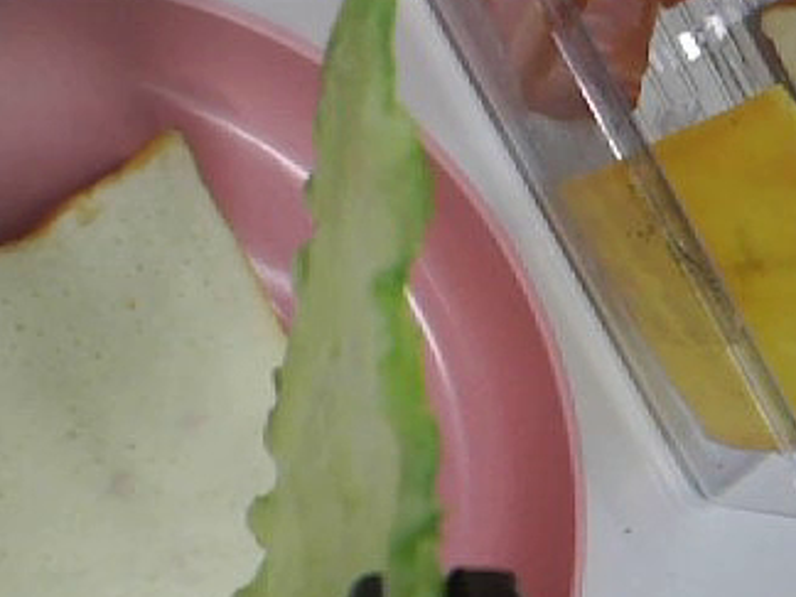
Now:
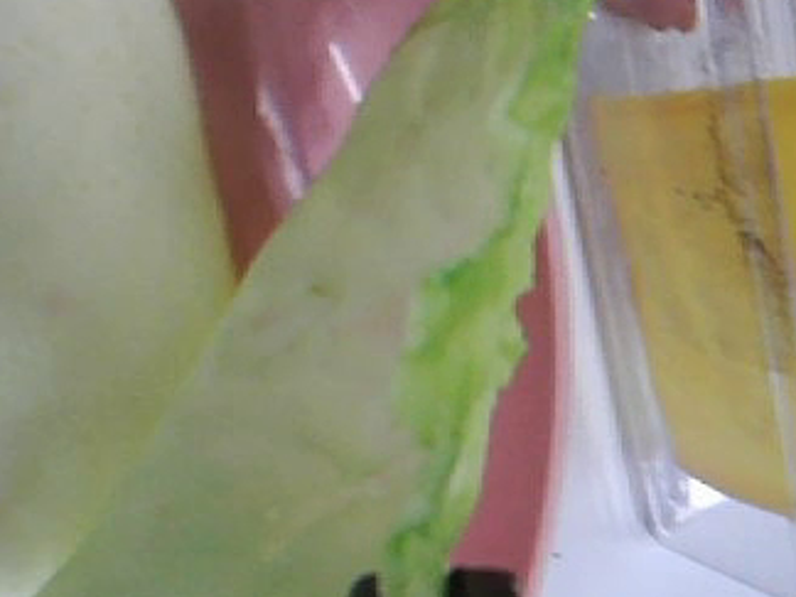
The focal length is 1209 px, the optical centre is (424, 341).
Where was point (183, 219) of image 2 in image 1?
[261, 350]
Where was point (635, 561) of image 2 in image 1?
[705, 527]
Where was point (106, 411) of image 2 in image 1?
[241, 485]
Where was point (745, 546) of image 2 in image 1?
[771, 489]
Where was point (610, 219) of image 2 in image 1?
[596, 268]
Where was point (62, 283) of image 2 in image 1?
[192, 409]
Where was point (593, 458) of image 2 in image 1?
[643, 452]
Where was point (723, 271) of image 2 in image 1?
[673, 283]
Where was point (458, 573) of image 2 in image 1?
on the gripper
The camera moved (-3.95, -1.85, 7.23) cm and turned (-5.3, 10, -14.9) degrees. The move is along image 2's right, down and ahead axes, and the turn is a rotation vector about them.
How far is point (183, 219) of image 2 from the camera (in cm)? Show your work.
In image 1: (261, 350)
Lens distortion: small
Without the rotation = (261, 350) rotated by (5.3, -10, 14.9) degrees = (58, 165)
Shift in x = 58 − 183 = -125 px
Pixels from centre = 58 − 424 = -366 px
Depth = (focal length × move right − pixels from centre × move ahead) / shift = (1209 × (-3.95) − (-366) × 7.23) / (-125) = (-4775.55 − (-2646.18)) / (-125) = -2129.37 / (-125) = 17.0 cm
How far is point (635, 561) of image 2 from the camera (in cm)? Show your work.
In image 1: (705, 527)
Lens distortion: small
Without the rotation = (705, 527) rotated by (5.3, -10, 14.9) degrees = (449, 449)
Shift in x = 449 − 635 = -186 px
Pixels from centre = 449 − 424 = 25 px
Depth = (focal length × move right − pixels from centre × move ahead) / shift = (1209 × (-3.95) − 25 × 7.23) / (-186) = (-4775.55 − 180.75) / (-186) = -4956.3 / (-186) = 26.6 cm
